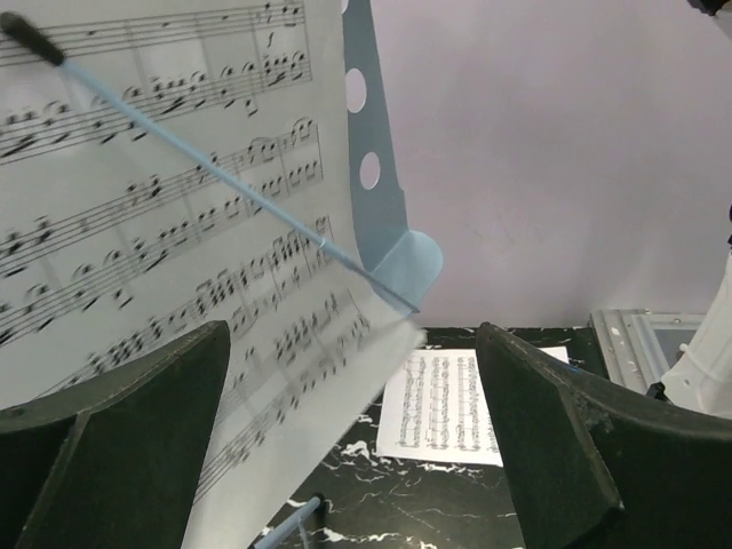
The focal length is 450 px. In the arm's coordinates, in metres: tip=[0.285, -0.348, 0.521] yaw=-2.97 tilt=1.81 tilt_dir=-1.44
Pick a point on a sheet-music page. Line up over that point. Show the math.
Sheet-music page: pixel (128, 248)
Going straight down, the gripper lands: below the image
Offset right in the image ≈ -0.063 m
Offset up in the image ≈ 0.006 m
Image right, in the arm's axes = (cos(yaw), sin(yaw)) = (cos(-2.97), sin(-2.97)) = (-0.985, -0.171)
Image up, in the arm's axes = (-sin(yaw), cos(yaw)) = (0.171, -0.985)
Move = offset right × image right + offset up × image up = -0.063 × (-0.985, -0.171) + 0.006 × (0.171, -0.985) = (0.063, 0.005) m
Target = tip + move = (0.285, -0.348) + (0.063, 0.005) = (0.348, -0.343) m
Distance to move = √(0.063² + 0.005²) = 0.063 m
Lined up before the move (within 0.02 m)? 0.063 ≥ 0.02, so no
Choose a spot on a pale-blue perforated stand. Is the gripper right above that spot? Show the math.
Pale-blue perforated stand: pixel (400, 256)
Going straight down, the gripper lands: below the image
Offset right in the image ≈ 0.020 m
Offset up in the image ≈ 0.121 m
Image right, in the arm's axes = (cos(yaw), sin(yaw)) = (cos(-2.97), sin(-2.97)) = (-0.985, -0.171)
Image up, in the arm's axes = (-sin(yaw), cos(yaw)) = (0.171, -0.985)
Move = offset right × image right + offset up × image up = 0.020 × (-0.985, -0.171) + 0.121 × (0.171, -0.985) = (0.001, -0.123) m
Target = tip + move = (0.285, -0.348) + (0.001, -0.123) = (0.286, -0.471) m
Distance to move = √(0.001² + (-0.123)²) = 0.123 m
Lined up (within 0.02 m)? 0.123 ≥ 0.02, so no
